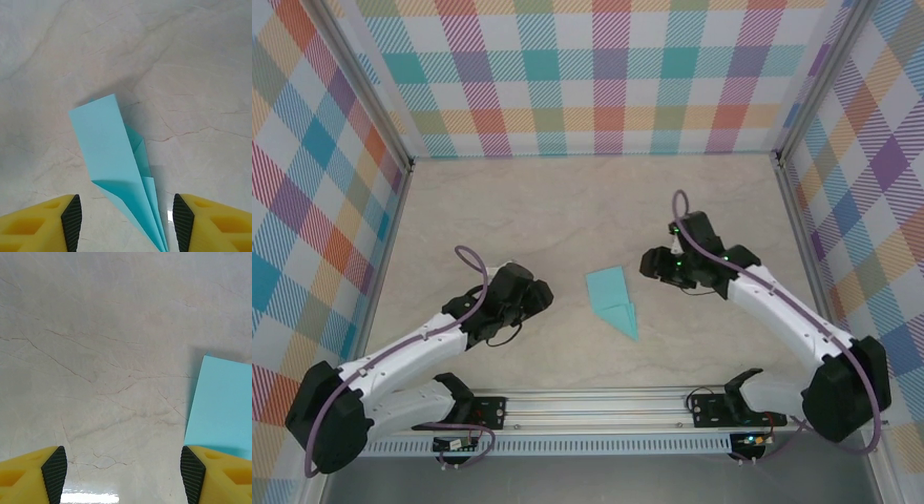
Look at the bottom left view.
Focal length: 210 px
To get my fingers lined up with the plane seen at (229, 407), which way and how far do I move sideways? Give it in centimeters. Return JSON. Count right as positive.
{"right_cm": 12.1}

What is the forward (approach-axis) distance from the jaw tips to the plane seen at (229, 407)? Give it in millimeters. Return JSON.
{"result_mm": 124}

